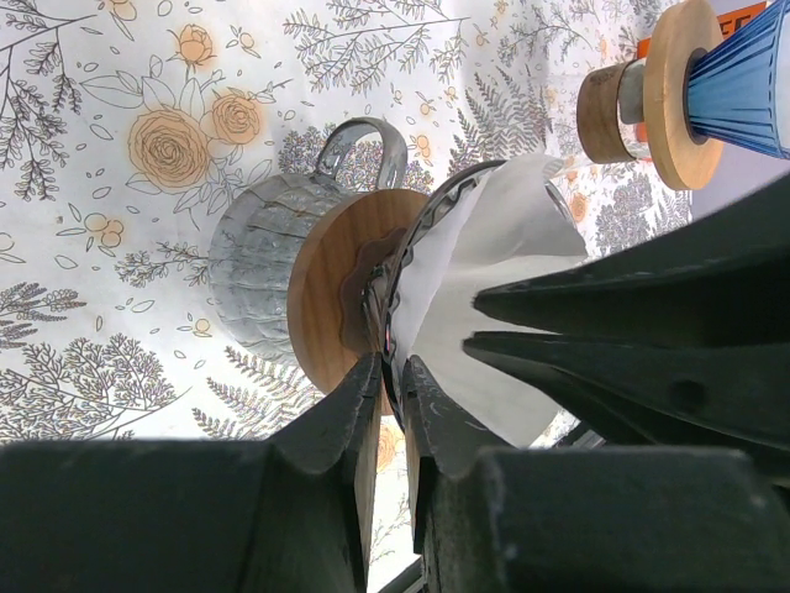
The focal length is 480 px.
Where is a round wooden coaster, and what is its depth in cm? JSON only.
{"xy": [365, 219], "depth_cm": 19.4}
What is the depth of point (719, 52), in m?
0.289
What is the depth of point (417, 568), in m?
0.395
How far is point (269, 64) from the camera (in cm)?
27.4
